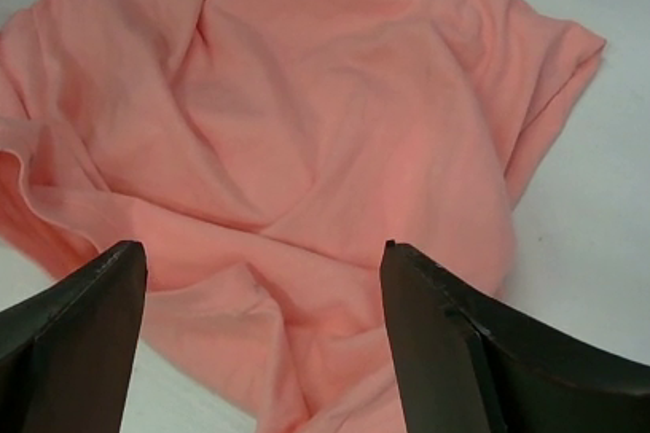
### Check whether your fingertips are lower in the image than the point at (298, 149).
Yes.

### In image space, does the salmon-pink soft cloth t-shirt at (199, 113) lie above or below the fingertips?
Above.

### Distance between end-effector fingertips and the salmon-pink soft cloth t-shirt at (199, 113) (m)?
Approximately 0.255 metres.

